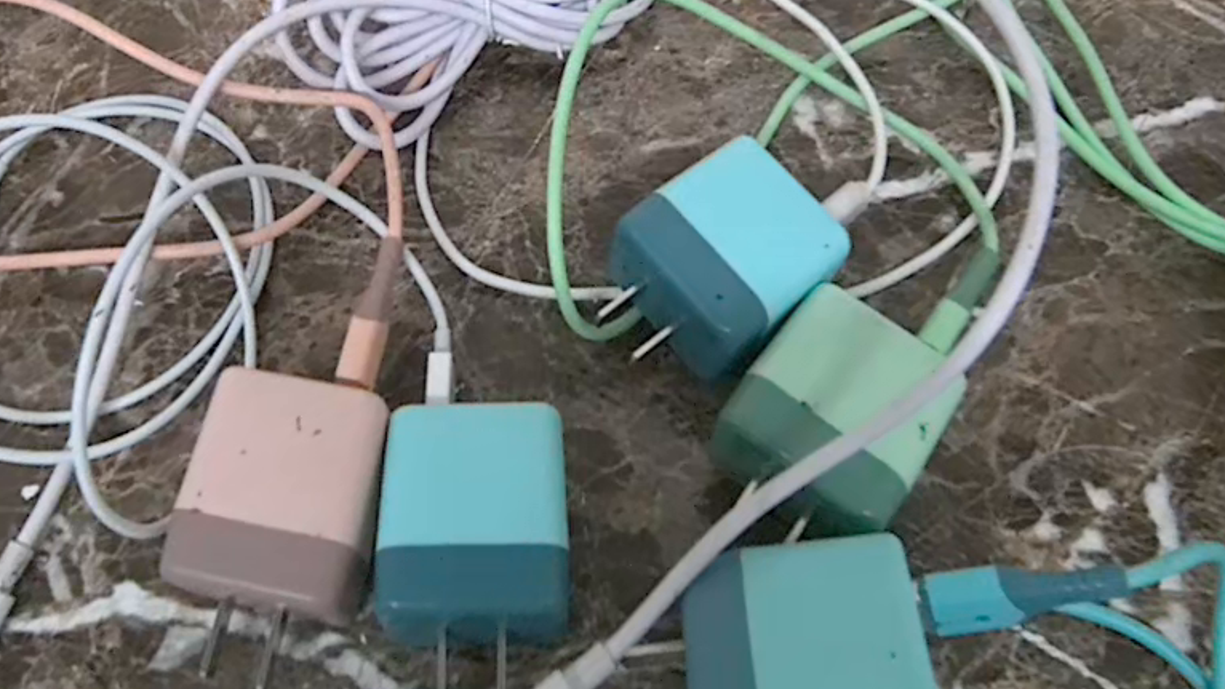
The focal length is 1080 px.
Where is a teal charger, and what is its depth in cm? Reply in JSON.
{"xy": [469, 577], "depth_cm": 22.5}
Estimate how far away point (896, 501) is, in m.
0.230
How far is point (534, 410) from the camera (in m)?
0.245
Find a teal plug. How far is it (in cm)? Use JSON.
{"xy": [811, 657], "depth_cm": 20.3}
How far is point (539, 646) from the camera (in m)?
0.242
